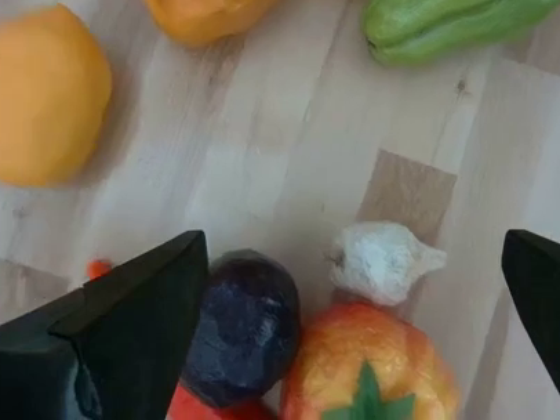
Prompt: Kindly provide the distance between the white garlic at (382, 261) and the orange-red tomato at (367, 372). Roughly is fine.
Response: It's about 5 cm.

Prompt: How far does the orange-red tomato lie from the point of view of this shot? Roughly is fine.
Response: The camera is 18 cm from the orange-red tomato.

Prompt: Not the length, the width: how wide is the white garlic? Roughly is fine.
Response: Probably around 5 cm.

